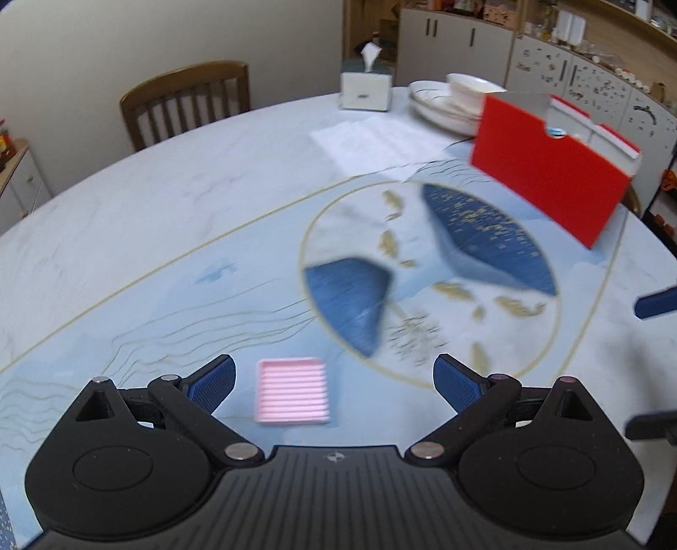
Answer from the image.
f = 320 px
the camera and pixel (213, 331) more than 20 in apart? no
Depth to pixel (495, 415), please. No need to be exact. 7 cm or so.
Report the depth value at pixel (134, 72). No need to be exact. About 71 cm.
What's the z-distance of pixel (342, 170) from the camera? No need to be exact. About 36 cm.
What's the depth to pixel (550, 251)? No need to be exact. Its depth is about 29 cm.
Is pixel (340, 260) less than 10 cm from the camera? no
